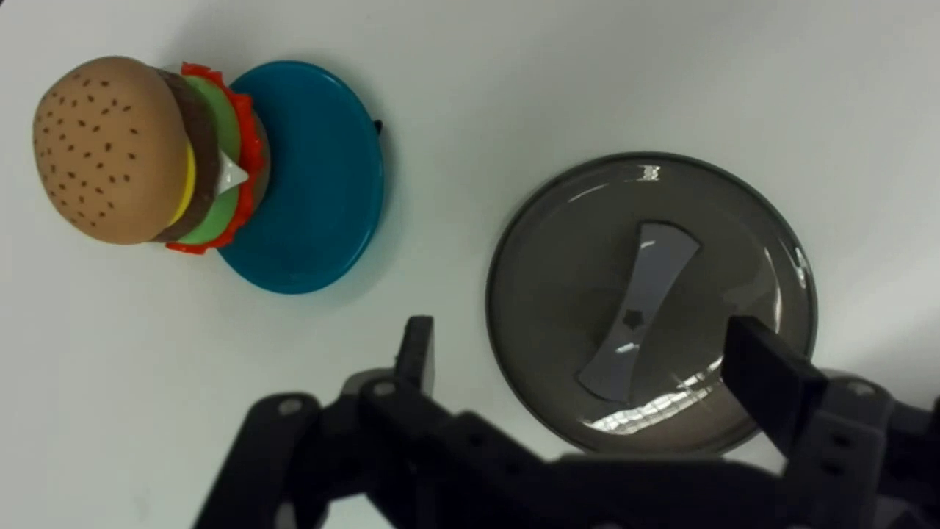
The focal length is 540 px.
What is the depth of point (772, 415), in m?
0.133
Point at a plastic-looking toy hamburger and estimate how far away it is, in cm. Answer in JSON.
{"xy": [111, 150], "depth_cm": 18.1}
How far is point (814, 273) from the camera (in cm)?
18.2
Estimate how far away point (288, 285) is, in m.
0.240
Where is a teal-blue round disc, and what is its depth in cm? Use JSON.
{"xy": [316, 177], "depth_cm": 23.4}
